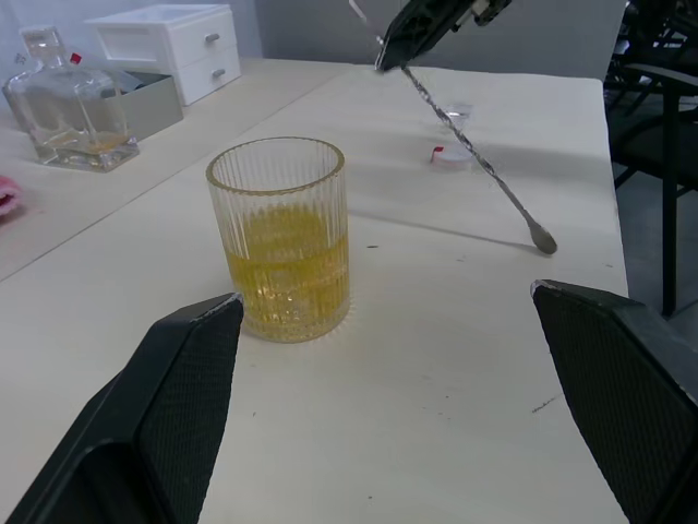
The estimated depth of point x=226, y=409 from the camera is 8.6 centimeters.
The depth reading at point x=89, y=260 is 31.4 centimeters.
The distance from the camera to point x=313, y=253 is 21.5 centimeters.
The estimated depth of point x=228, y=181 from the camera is 22.6 centimeters.
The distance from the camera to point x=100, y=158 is 42.2 centimeters.
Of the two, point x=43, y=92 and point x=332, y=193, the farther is point x=43, y=92.
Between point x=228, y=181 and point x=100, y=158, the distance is 27.1 centimeters.
